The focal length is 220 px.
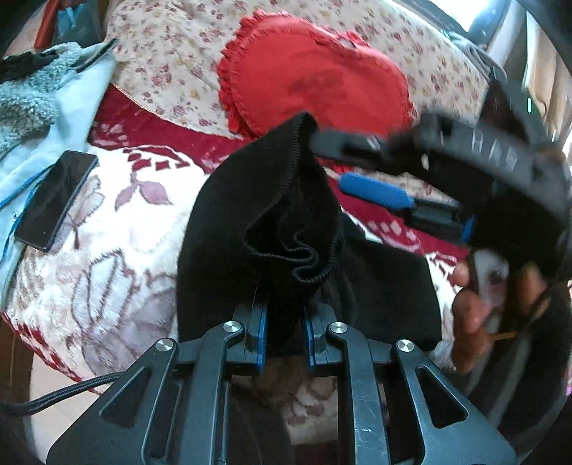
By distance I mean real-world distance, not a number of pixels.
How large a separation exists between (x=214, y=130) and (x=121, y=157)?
0.768ft

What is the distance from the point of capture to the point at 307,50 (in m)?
0.294

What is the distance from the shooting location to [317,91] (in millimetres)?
335

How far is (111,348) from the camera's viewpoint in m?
0.130

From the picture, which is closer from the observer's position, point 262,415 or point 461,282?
point 461,282

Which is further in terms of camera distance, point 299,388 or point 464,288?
point 299,388

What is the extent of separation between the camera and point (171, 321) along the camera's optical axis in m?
0.156

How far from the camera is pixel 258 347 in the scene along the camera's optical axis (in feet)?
0.234

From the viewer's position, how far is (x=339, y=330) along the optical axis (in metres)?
0.075

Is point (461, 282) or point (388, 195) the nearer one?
point (461, 282)

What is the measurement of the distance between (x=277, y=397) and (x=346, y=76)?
1.588ft

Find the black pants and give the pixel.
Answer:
(257, 222)

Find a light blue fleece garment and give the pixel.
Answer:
(32, 107)

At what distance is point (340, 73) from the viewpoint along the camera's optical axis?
0.316m

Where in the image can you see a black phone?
[53,200]

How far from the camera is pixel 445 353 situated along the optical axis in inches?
8.13

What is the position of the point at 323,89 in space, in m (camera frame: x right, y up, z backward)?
(0.073, 0.263, -0.333)

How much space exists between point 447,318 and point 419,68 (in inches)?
24.35

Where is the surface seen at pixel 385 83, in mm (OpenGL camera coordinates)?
(199, 295, -322)

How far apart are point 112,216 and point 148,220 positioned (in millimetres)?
48

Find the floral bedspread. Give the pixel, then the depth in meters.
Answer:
(171, 60), 0.366 meters

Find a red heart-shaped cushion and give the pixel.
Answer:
(315, 82)
